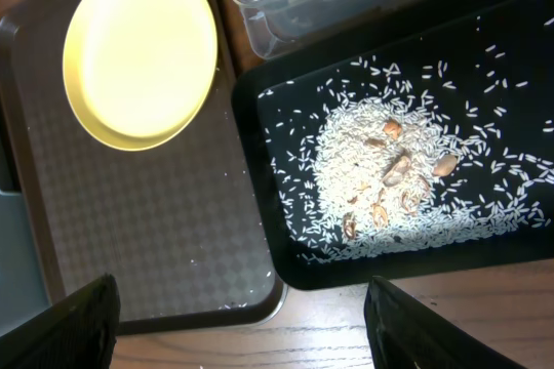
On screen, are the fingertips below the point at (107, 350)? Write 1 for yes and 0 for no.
0
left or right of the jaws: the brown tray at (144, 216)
Left
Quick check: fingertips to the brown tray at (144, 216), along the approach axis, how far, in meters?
0.241 meters
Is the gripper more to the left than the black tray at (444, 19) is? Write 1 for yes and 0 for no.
1
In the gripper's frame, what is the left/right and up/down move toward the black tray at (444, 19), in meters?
Right 0.156 meters; up 0.080 meters
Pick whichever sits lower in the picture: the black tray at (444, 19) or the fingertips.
The fingertips
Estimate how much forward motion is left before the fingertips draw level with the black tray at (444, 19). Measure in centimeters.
21.0 centimeters
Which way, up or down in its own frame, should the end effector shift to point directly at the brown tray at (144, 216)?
Down
